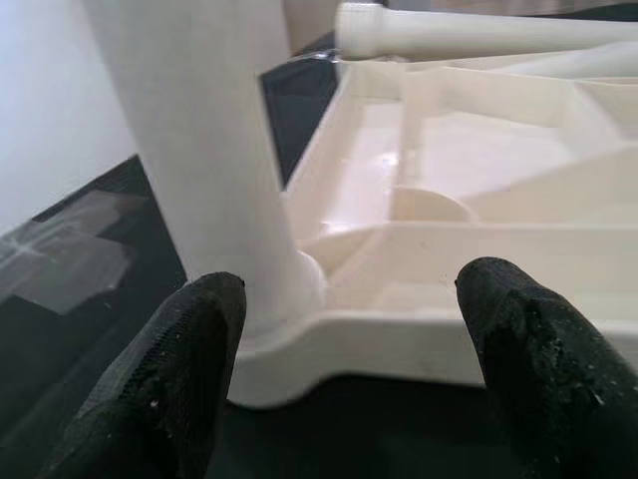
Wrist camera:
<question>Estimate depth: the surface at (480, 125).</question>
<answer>28.2 centimeters</answer>
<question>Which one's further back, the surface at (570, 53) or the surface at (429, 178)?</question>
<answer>The surface at (570, 53)</answer>
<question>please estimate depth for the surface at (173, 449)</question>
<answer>6.3 centimeters</answer>
